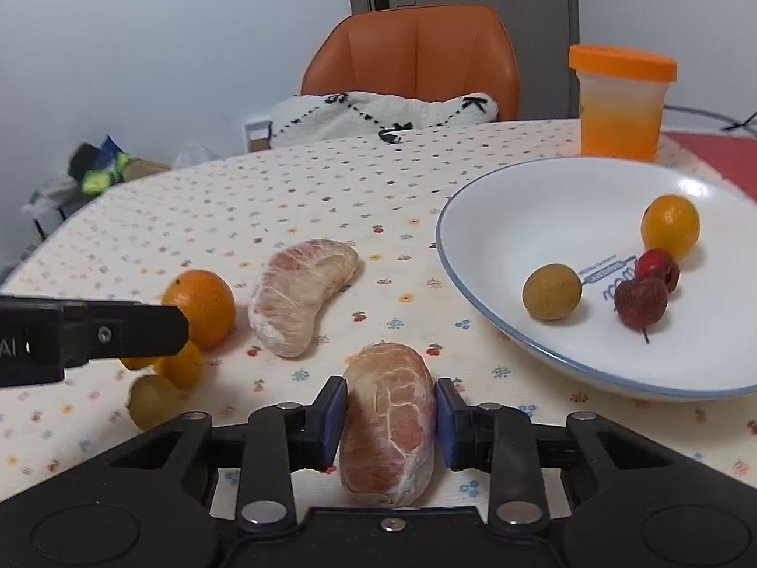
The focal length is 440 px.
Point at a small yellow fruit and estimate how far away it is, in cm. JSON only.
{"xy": [554, 288], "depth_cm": 18.5}
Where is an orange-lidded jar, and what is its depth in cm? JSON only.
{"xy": [625, 84], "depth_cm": 30.3}
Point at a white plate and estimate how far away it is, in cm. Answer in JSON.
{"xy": [742, 324], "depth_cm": 16.5}
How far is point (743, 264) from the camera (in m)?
0.191
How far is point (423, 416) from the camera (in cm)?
12.2
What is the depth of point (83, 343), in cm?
14.4
